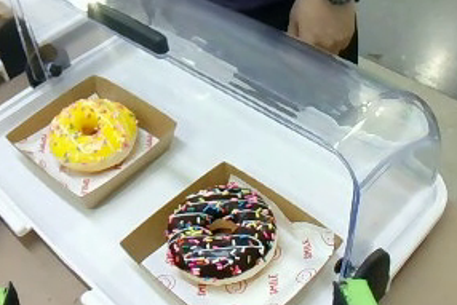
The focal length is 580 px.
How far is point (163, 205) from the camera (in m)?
0.51
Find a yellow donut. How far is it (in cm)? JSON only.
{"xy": [93, 133], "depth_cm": 60.4}
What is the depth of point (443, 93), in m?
1.89
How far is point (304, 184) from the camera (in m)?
0.55
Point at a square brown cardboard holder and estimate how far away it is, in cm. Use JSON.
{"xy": [154, 118], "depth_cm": 60.4}
